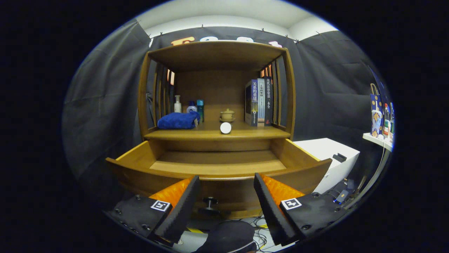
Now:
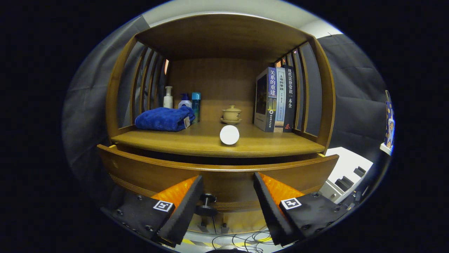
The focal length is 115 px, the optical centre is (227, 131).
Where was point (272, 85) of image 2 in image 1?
[254, 93]
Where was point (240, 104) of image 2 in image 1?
[233, 106]
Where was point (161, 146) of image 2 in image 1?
[186, 136]
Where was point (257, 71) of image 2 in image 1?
[246, 80]
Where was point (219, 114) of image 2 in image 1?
[218, 115]
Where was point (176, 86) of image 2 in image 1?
[183, 94]
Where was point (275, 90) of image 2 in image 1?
[257, 96]
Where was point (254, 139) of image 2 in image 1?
[242, 130]
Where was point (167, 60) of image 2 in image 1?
[173, 72]
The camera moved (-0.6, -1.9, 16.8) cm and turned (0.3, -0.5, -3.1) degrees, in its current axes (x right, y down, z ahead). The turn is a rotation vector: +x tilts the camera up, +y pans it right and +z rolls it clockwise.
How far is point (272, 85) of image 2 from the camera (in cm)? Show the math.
In image 1: (254, 93)
Lens distortion: too large to triangulate
Depth ≈ 32.1 cm
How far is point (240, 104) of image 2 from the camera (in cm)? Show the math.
In image 1: (233, 106)
Lens distortion: too large to triangulate
Depth ≈ 54.0 cm
